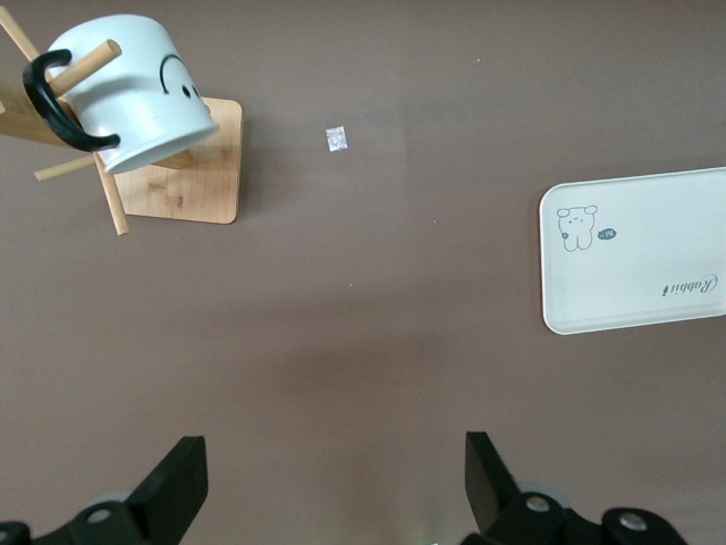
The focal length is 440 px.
[request] Find the small scrap. Give the pixel, then the depth in inches. Answer in JSON.
[reply] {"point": [336, 140], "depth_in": 23.1}
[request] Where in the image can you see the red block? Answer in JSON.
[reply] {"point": null}
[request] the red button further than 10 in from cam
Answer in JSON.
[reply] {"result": null}
